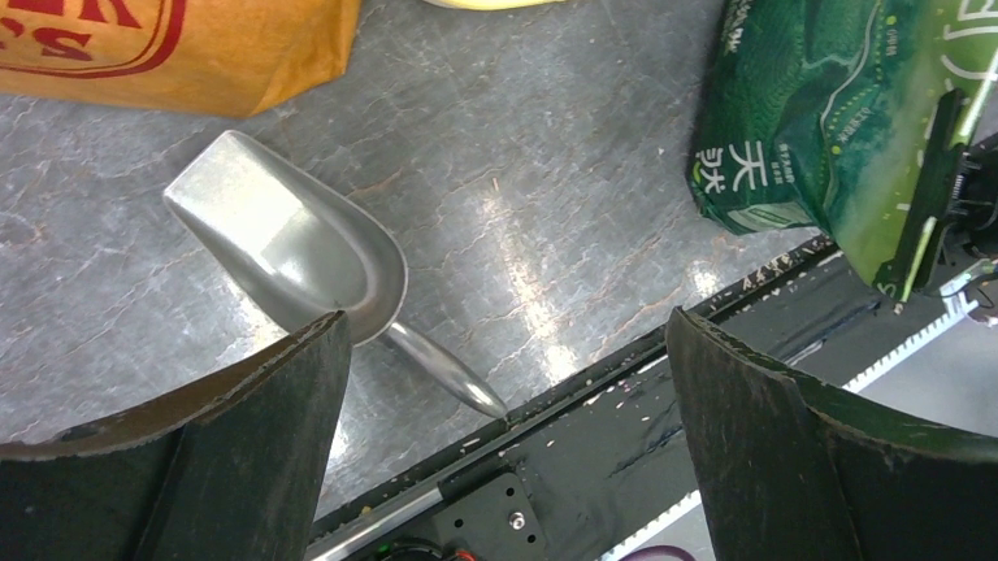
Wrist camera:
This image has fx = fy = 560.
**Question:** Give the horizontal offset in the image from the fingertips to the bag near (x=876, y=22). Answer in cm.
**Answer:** 20.8 right

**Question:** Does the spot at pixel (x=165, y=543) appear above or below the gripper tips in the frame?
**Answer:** below

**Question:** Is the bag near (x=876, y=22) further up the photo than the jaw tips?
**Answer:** yes

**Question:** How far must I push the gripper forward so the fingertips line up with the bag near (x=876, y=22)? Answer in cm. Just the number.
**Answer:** 22.0

